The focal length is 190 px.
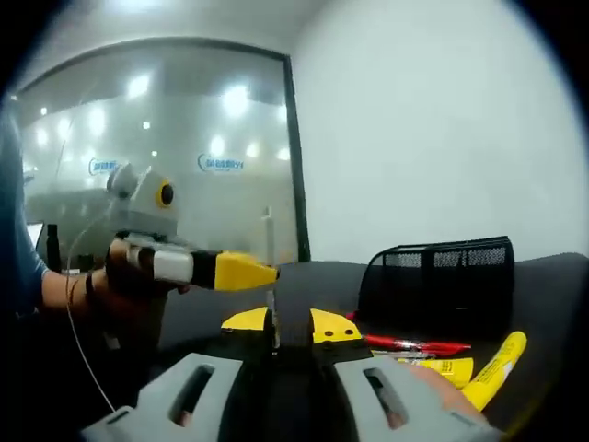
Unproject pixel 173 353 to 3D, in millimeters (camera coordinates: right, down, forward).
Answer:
(-149, 167, 167)

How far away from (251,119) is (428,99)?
0.922 metres

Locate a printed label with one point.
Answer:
[444, 368]

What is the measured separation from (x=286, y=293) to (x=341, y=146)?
0.668 m

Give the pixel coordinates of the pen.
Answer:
[269, 241]

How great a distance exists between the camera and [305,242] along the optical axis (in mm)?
1060

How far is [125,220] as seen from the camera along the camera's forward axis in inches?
4.96

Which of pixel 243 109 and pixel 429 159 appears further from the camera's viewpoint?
pixel 243 109

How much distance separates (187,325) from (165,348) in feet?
0.280

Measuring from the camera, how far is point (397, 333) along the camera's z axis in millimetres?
187

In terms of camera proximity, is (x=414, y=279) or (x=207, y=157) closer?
(x=414, y=279)

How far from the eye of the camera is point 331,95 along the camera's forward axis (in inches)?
32.82

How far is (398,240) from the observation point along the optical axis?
1.972ft

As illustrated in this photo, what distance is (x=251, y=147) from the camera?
100.3 cm

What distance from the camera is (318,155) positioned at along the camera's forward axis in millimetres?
960

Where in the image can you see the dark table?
(543,304)

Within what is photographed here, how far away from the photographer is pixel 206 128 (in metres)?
0.885

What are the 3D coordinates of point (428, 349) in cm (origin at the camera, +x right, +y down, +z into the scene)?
(13.8, 13.1, 12.7)

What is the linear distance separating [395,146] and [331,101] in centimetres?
45.7

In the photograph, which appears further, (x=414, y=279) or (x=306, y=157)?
(x=306, y=157)
